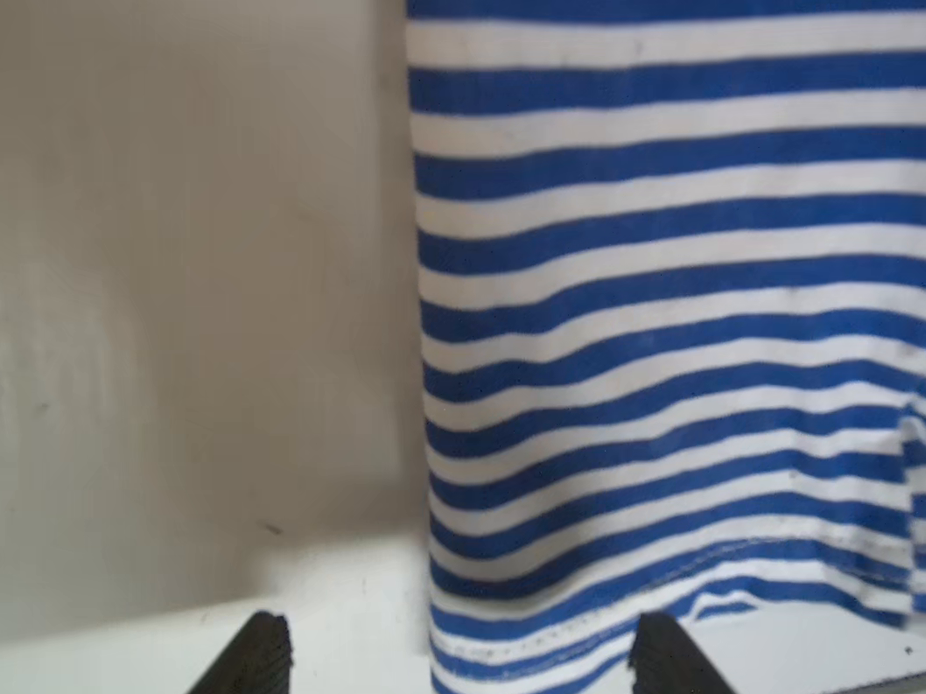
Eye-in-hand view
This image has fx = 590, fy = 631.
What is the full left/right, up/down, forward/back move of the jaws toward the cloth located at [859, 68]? 5.5cm to the right, 8.0cm up and 2.4cm forward
